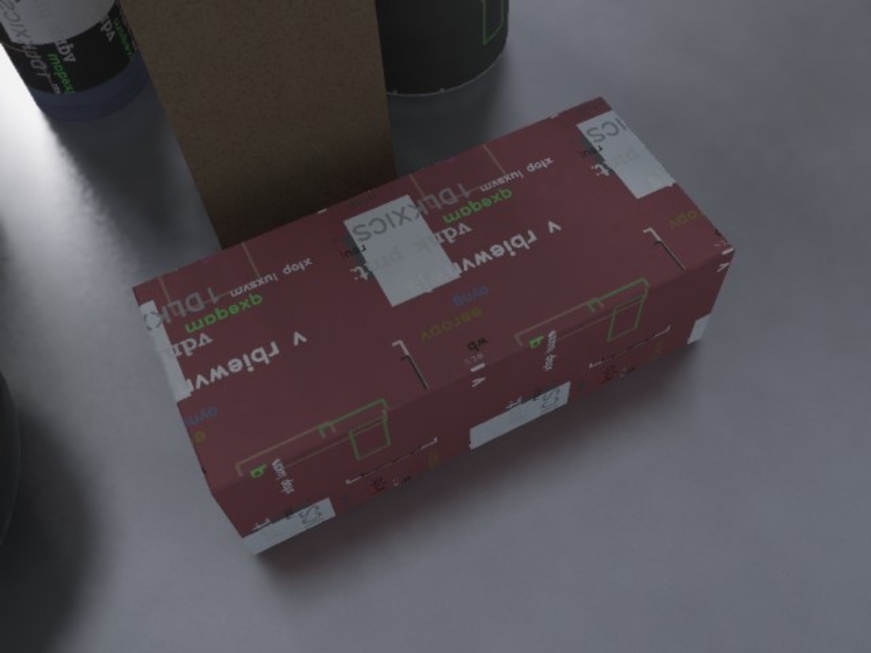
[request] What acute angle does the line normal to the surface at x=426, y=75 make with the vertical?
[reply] 90°
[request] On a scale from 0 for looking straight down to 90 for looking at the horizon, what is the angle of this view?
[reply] 32°
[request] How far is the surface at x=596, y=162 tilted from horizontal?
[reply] 0°
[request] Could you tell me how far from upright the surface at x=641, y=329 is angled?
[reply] 0°
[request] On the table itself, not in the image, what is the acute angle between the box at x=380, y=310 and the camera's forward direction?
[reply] 68°
